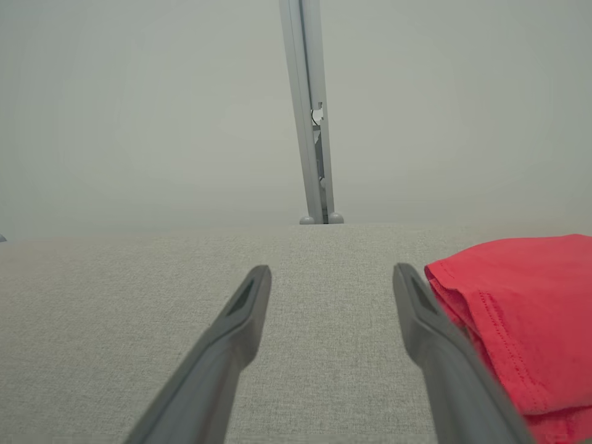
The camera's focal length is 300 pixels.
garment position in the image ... x=575, y=320
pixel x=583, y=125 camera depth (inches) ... 22.6
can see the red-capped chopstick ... N
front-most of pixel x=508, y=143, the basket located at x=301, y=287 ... no basket visible
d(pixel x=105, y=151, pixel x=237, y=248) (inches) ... 22.9
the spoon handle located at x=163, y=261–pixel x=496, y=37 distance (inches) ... spoon handle not visible
